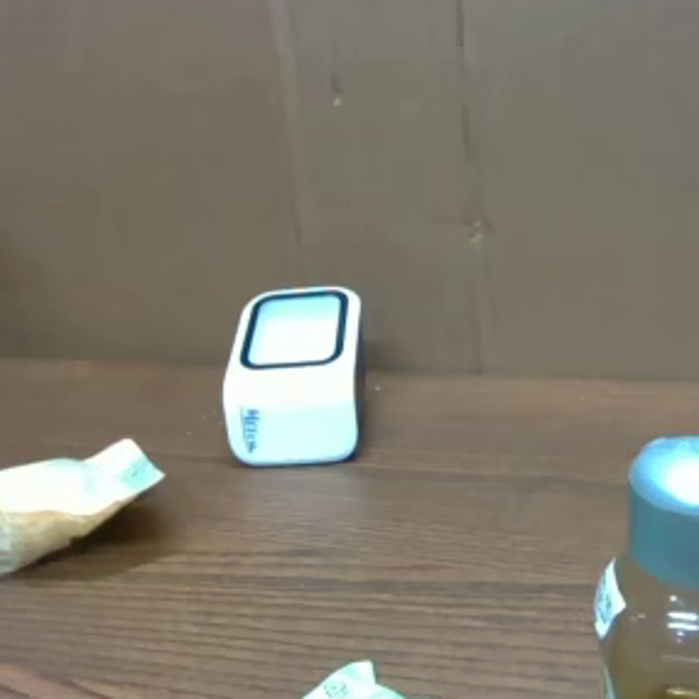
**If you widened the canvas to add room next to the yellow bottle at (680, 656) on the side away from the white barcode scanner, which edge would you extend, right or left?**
Right.

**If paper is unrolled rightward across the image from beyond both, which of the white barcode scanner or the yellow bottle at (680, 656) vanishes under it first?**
The white barcode scanner.

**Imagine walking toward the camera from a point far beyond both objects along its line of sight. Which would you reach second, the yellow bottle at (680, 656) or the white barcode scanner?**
The yellow bottle.

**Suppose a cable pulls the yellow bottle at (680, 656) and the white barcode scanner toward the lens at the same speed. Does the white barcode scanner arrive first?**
No.

